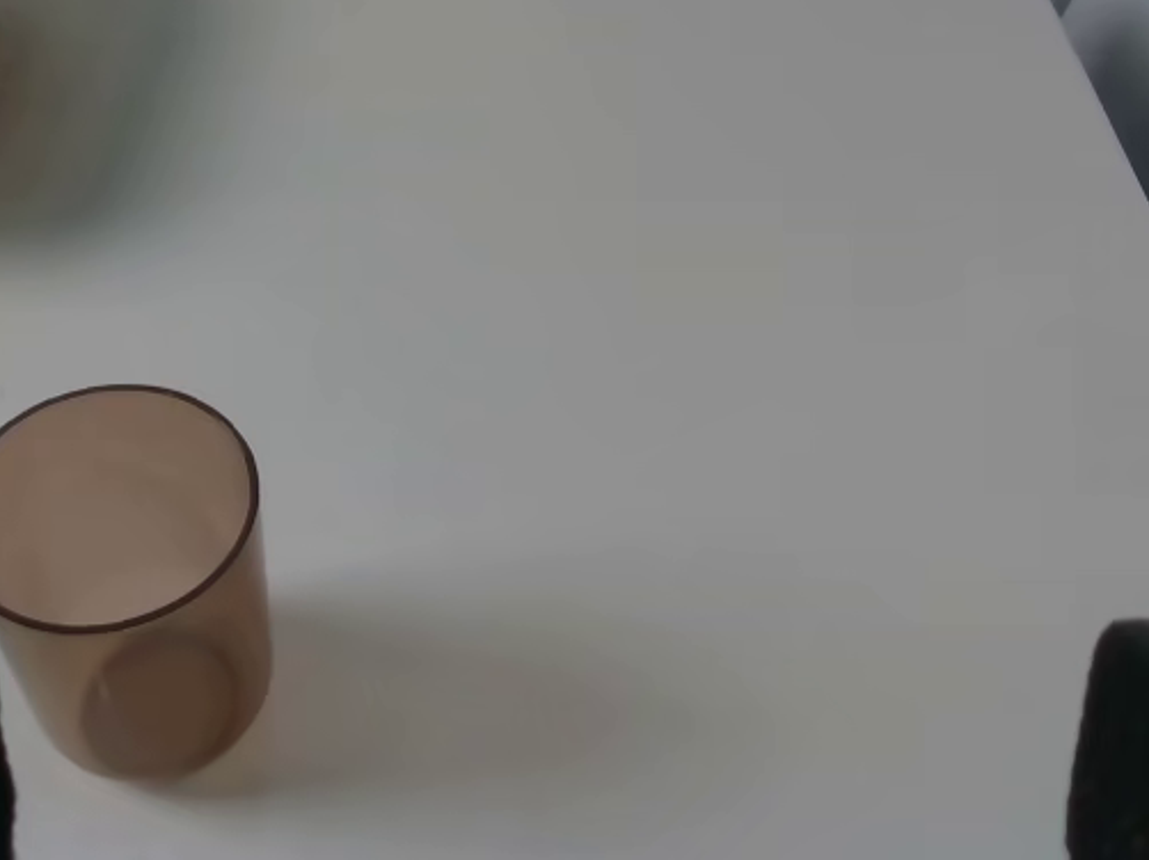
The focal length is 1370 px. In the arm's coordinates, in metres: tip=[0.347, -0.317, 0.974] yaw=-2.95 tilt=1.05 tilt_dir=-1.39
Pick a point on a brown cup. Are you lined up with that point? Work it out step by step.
Brown cup: pixel (113, 575)
Going straight down, the gripper lands: below the picture
Gap right in the picture ≈ -0.103 m
Gap up in the picture ≈ 0.132 m
Picture right, in the arm's axes = (cos(yaw), sin(yaw)) = (cos(-2.95), sin(-2.95)) = (-0.982, -0.190)
Picture up, in the arm's axes = (-sin(yaw), cos(yaw)) = (0.190, -0.982)
Move = gap right × picture right + gap up × picture up = -0.103 × (-0.982, -0.190) + 0.132 × (0.190, -0.982) = (0.126, -0.110) m
Goal = tip + move = (0.347, -0.317) + (0.126, -0.110) = (0.473, -0.427) m
Length of the move = √(0.126² + (-0.110)²) = 0.167 m
Lined up (within 0.02 m)? 0.167 ≥ 0.02, so no
